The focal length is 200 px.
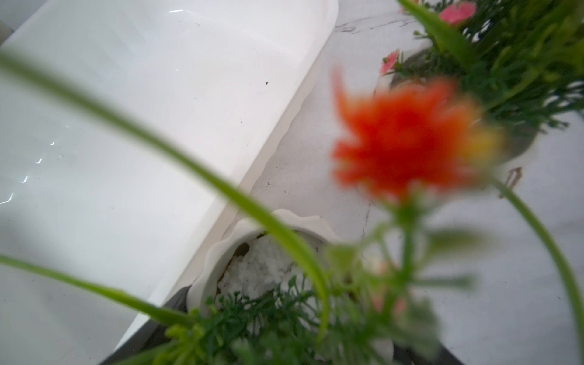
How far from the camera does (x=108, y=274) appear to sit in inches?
7.01

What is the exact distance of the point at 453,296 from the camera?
0.151 metres

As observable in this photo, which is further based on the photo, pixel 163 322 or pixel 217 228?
pixel 217 228

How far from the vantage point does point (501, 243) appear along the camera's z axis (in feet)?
0.515

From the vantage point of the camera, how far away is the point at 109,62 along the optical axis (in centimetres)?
23.2

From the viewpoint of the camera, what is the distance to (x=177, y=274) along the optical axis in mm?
104

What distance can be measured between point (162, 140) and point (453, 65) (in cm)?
23.1

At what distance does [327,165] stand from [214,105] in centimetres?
13.2

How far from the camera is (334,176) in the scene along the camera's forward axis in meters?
0.178

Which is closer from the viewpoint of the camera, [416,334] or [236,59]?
[416,334]

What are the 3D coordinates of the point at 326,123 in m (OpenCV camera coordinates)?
(0.040, -0.052, 0.195)

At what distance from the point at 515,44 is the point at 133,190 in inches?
10.48

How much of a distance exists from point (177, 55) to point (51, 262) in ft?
0.762

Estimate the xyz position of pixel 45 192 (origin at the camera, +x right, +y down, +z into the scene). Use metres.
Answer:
(-0.243, 0.010, 0.208)

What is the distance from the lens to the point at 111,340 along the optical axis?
0.161m

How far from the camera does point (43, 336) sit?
0.170 meters

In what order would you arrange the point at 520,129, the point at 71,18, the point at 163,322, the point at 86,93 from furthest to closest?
1. the point at 86,93
2. the point at 71,18
3. the point at 520,129
4. the point at 163,322
